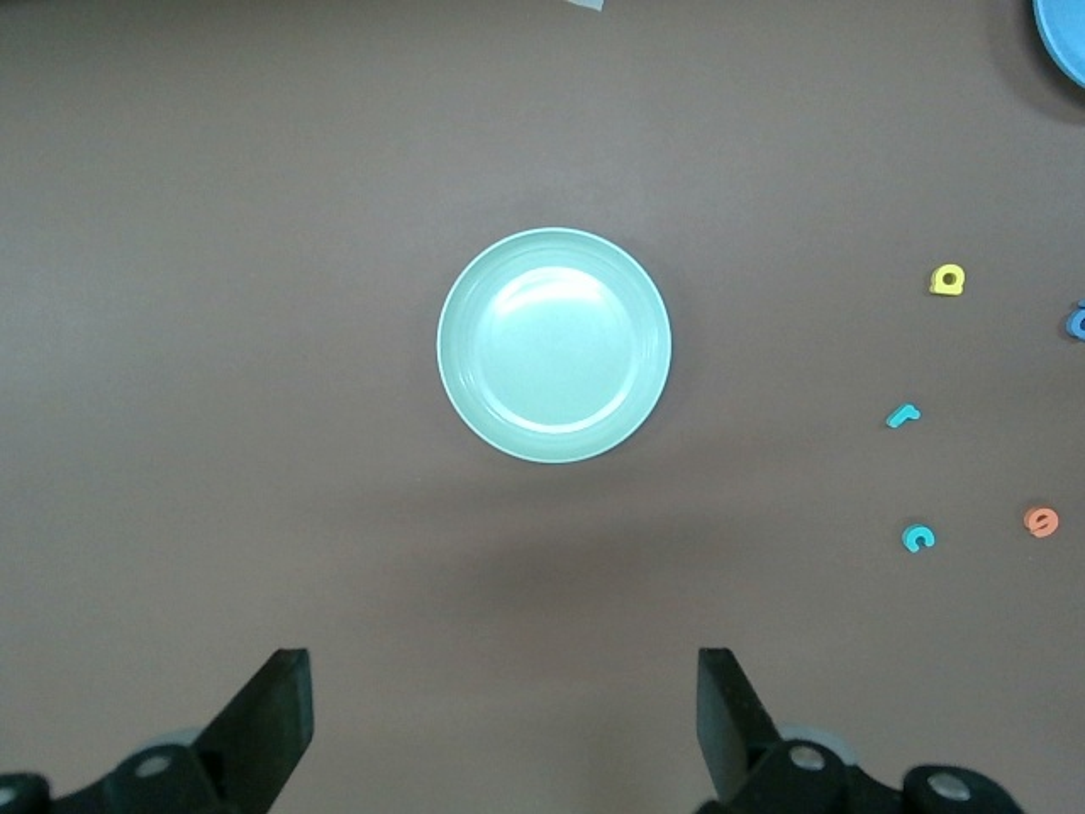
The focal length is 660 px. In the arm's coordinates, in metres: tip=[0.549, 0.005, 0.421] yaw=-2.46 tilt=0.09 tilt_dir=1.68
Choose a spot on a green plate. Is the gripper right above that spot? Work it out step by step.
Green plate: pixel (555, 329)
Spot straight below the gripper: (559, 407)
Error right in the picture: about -0.003 m
Error up in the picture: about 0.068 m
Picture right, in the arm's axes = (cos(yaw), sin(yaw)) = (cos(-2.46), sin(-2.46)) = (-0.777, -0.630)
Picture up, in the arm's axes = (-sin(yaw), cos(yaw)) = (0.630, -0.777)
Move = error right * picture right + error up * picture up = -0.003 * (-0.777, -0.630) + 0.068 * (0.630, -0.777) = (0.045, -0.051) m
Goal = tip + move = (0.549, 0.005) + (0.045, -0.051) = (0.594, -0.046) m
Distance to move = sqrt(0.045^2 + (-0.051)^2) = 0.068 m
Lined up (within 0.02 m)? 0.068 >= 0.02, so no
